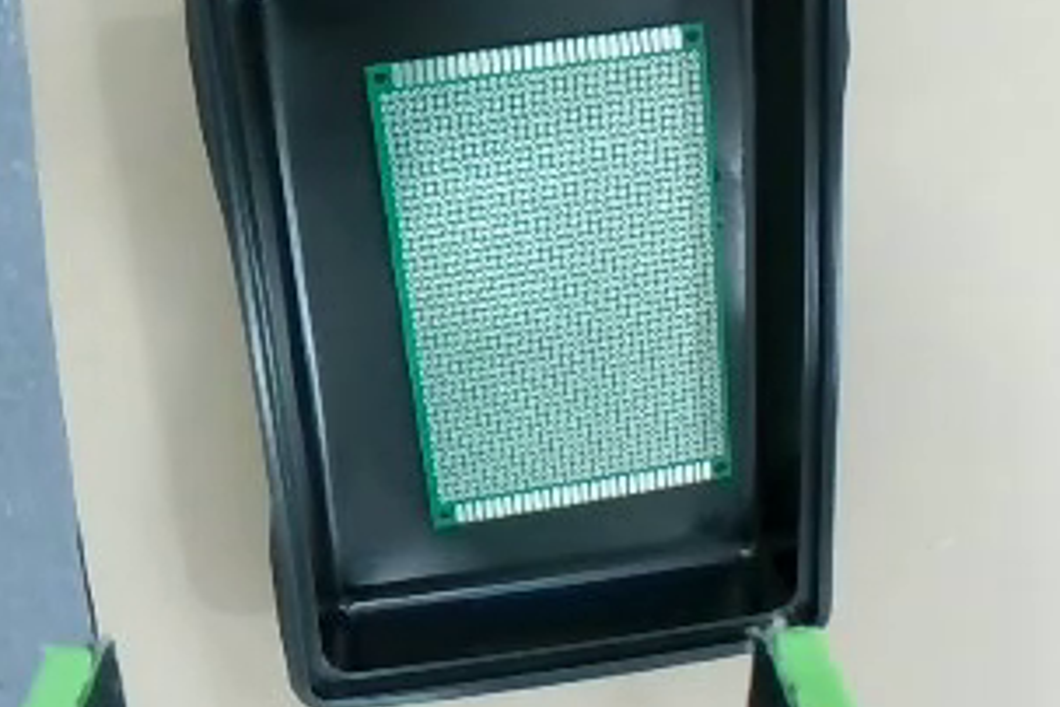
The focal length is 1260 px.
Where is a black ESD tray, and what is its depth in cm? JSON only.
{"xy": [393, 603], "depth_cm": 32.0}
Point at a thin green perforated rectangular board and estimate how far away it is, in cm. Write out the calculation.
Position in the image: (550, 166)
Endpoints: (400, 297), (719, 252)
Apparent span = √((719 - 400)² + (297 - 252)²) = 322 px
Actual span ≈ 7.9 cm
Distance = focal length · actual span / apparent span = 1260 · 7.9 / 322 = 30.9 cm
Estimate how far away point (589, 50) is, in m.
0.283
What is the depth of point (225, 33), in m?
0.247
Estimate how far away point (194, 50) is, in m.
0.247
